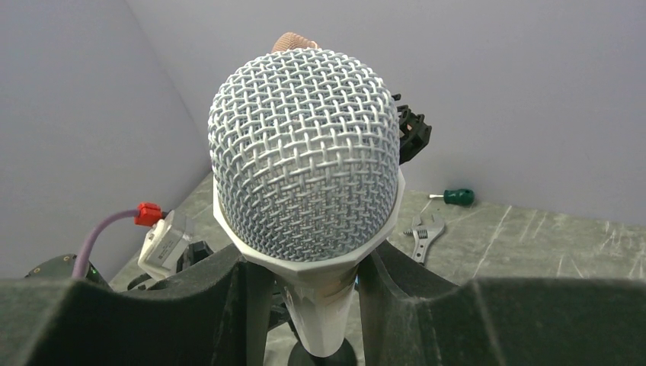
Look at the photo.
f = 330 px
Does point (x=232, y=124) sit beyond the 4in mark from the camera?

no

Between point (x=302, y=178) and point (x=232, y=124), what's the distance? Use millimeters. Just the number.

19

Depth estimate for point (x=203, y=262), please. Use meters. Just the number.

0.093

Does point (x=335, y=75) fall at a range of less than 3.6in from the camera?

yes

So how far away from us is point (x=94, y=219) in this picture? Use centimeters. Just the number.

72.7

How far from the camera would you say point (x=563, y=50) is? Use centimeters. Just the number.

46.3

